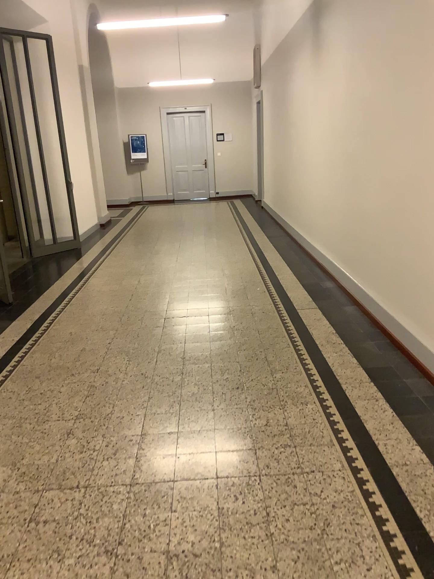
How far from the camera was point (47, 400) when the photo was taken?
9.98 ft

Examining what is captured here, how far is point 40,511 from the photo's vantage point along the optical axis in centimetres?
210

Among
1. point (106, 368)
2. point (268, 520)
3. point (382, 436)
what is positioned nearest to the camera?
point (268, 520)

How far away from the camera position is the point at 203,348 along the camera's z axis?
369cm

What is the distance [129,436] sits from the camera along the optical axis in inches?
102

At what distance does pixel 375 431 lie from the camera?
251 centimetres

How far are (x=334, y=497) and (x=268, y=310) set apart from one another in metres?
2.42

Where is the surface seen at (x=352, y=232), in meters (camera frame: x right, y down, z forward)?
(1.30, -0.48, 4.58)

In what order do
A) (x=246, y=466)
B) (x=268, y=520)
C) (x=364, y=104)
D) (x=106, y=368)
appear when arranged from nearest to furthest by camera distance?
(x=268, y=520)
(x=246, y=466)
(x=106, y=368)
(x=364, y=104)

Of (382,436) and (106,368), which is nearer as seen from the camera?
(382,436)

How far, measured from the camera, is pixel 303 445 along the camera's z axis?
2.45 metres

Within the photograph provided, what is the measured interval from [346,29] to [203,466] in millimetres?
3965

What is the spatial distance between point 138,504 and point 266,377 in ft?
4.35

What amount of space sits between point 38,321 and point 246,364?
2170mm

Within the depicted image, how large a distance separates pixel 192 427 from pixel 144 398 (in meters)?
0.47

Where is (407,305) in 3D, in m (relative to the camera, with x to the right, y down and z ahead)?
(1.33, 0.15, 3.34)

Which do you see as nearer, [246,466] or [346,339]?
[246,466]

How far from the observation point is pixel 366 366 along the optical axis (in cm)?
324

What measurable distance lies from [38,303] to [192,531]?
11.6 feet

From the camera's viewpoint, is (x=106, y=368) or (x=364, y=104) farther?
(x=364, y=104)

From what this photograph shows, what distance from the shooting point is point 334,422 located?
2.63 meters

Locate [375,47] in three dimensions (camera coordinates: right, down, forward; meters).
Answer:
(1.22, -1.81, 3.70)

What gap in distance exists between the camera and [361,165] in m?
4.22
